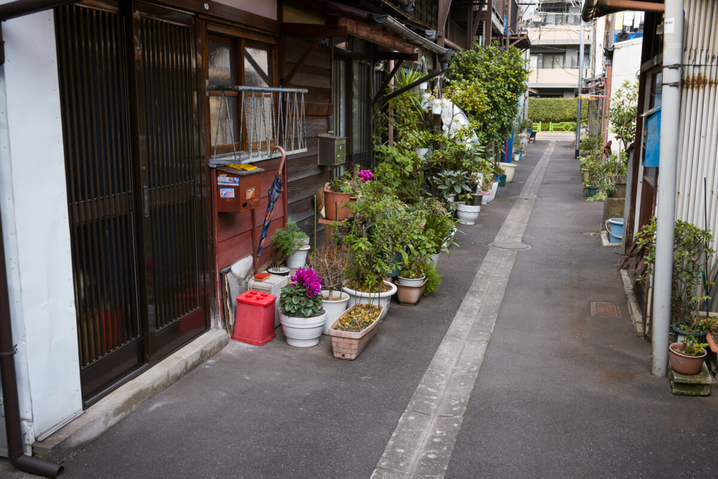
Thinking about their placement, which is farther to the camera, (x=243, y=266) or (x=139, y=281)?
(x=243, y=266)

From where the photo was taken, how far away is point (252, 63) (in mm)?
6949

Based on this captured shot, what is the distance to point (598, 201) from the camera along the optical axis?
16.5m

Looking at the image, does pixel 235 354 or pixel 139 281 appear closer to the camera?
pixel 139 281

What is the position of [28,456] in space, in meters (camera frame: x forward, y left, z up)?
(4.18, 2.15, -1.41)

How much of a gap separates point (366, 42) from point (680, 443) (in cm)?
820

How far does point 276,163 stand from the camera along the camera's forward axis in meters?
7.59

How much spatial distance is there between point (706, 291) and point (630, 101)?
10697 millimetres

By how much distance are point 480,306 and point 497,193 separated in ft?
35.1

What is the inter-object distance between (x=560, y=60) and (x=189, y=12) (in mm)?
52577

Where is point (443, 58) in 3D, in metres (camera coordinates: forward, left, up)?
(11.11, -1.45, 3.12)

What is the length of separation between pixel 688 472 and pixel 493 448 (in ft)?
4.25

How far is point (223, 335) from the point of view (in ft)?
21.1

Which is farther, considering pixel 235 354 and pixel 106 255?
pixel 235 354

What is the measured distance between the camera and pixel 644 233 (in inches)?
271

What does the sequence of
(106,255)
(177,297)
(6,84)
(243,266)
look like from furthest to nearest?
(243,266), (177,297), (106,255), (6,84)

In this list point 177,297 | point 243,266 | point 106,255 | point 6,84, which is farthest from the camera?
point 243,266

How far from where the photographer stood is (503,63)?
16156 mm

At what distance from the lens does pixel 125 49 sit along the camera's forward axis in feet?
16.3

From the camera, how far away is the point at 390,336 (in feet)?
22.8

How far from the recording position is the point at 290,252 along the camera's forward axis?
7523mm

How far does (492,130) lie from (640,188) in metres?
6.92

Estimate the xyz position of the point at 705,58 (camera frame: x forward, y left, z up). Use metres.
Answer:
(6.03, -3.24, 1.69)
